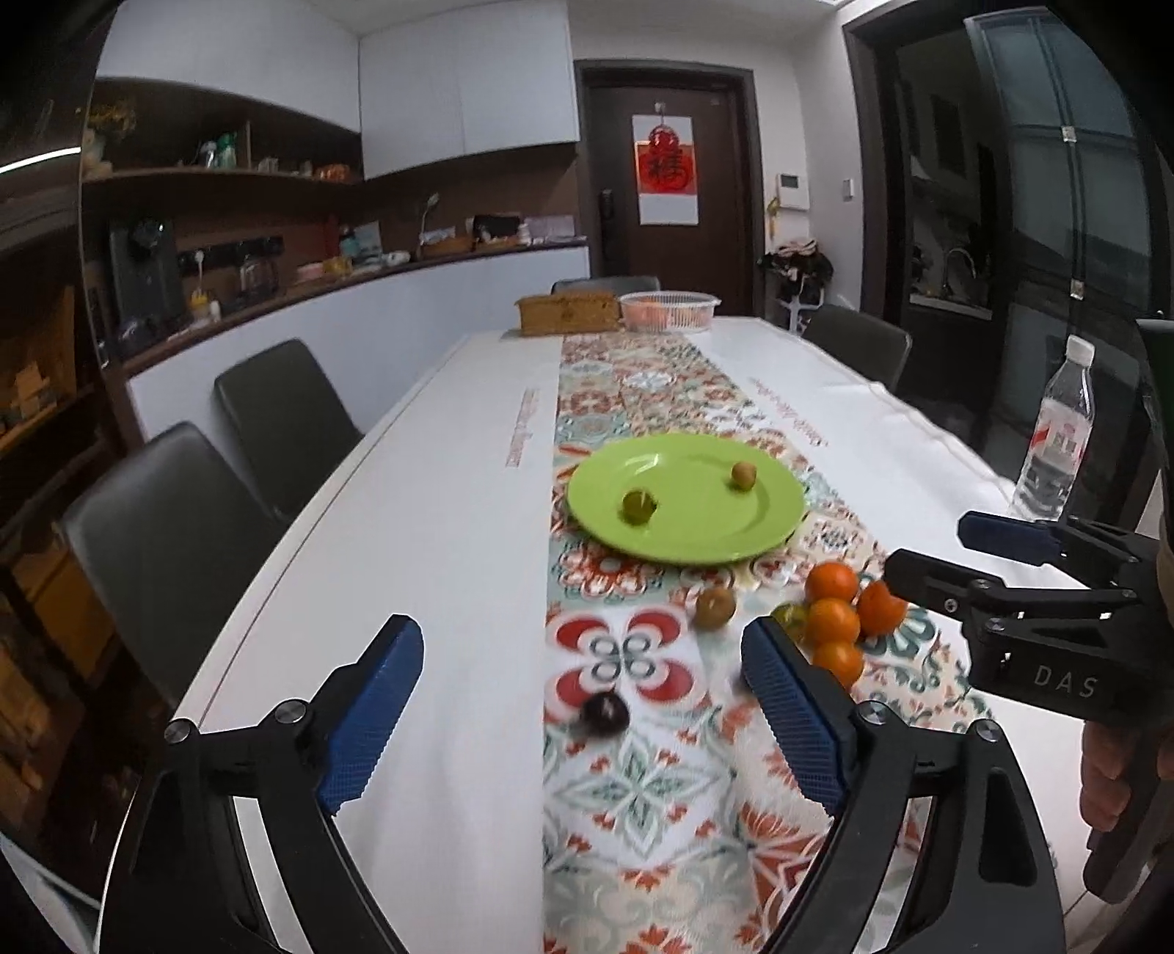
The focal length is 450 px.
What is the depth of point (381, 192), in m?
1.799
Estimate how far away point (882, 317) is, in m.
1.624
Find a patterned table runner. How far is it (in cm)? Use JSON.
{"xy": [682, 836], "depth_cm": 17.2}
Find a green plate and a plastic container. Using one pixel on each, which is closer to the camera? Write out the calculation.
Green plate: at (703, 521), depth ≈ 38.5 cm
Plastic container: at (646, 310), depth ≈ 106.7 cm
Compare the depths: 38.5 < 106.7
Closer: green plate
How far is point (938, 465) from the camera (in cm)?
44.9
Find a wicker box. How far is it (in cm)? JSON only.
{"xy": [572, 312], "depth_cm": 108.1}
